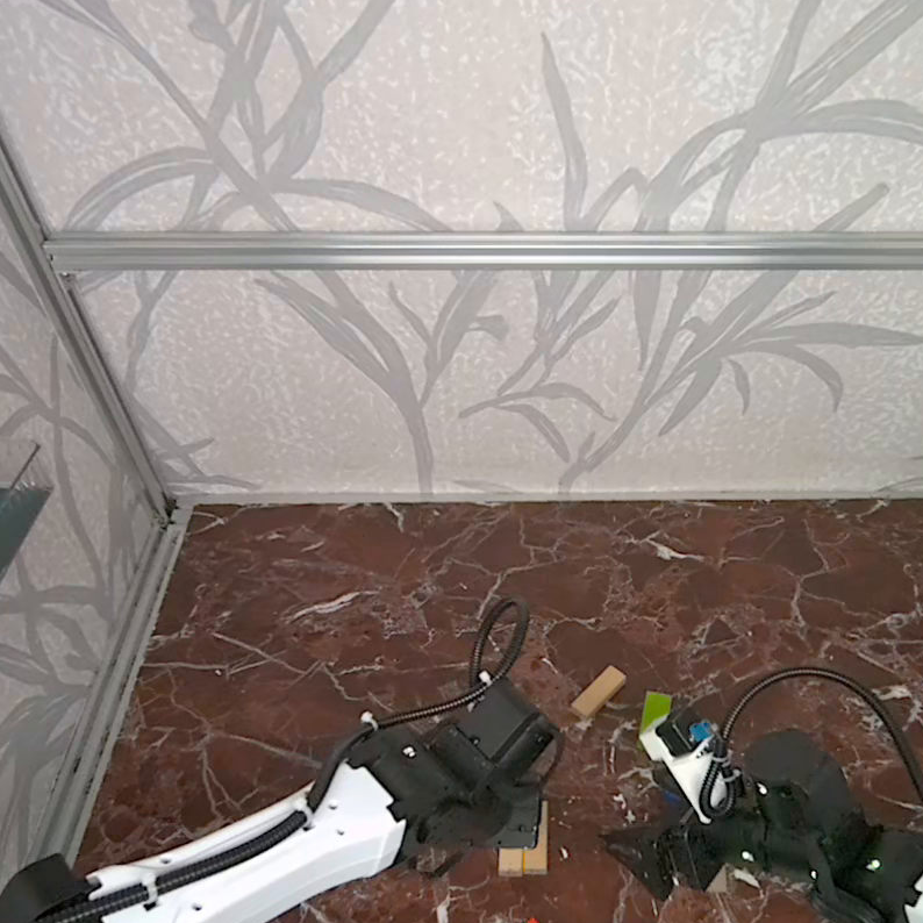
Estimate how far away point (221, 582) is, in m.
1.152
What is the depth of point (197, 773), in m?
0.966
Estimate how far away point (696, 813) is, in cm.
72.2
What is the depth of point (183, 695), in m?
1.036
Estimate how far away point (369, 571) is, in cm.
115.7
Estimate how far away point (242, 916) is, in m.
0.482
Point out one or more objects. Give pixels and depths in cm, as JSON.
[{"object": "far wood block", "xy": [601, 686], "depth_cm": 102.8}]
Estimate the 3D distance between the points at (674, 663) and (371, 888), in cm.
44.6
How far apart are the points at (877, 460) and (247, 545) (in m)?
0.908
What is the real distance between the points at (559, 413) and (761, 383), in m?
0.273
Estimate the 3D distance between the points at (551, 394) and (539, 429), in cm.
6.4
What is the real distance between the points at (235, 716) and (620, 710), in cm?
45.9
